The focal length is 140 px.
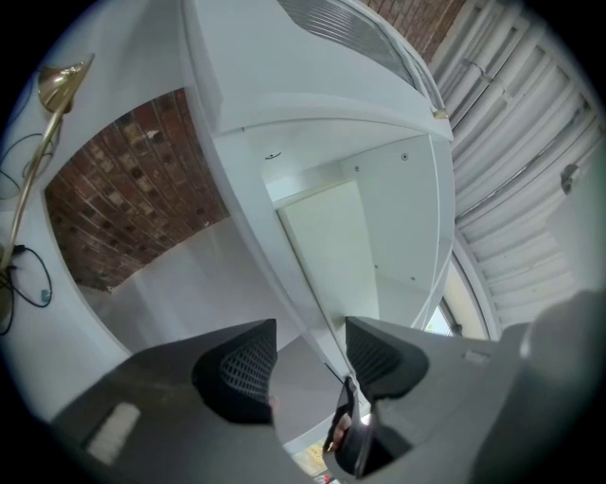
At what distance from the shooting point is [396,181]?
26.0 cm

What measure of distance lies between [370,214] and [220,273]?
0.69 meters

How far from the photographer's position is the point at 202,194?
1.631 ft

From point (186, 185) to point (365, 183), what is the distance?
0.60 metres

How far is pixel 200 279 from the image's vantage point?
1.939 ft

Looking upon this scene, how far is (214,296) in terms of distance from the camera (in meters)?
0.59

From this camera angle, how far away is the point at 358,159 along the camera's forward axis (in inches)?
11.94

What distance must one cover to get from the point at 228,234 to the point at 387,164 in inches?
28.43

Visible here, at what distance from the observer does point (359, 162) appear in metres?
0.31

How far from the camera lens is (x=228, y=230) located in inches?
27.11

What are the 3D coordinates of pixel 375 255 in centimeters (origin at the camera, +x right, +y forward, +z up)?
(22.0, 42.0, -3.8)

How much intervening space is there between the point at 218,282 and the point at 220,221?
0.31m

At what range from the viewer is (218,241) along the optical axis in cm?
66.0

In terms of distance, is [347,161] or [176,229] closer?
[347,161]

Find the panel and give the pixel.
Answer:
(327, 256)

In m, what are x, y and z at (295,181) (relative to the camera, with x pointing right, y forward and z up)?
(-0.021, 0.314, 0.143)

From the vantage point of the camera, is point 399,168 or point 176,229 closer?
point 399,168

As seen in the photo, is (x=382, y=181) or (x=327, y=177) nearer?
(x=382, y=181)
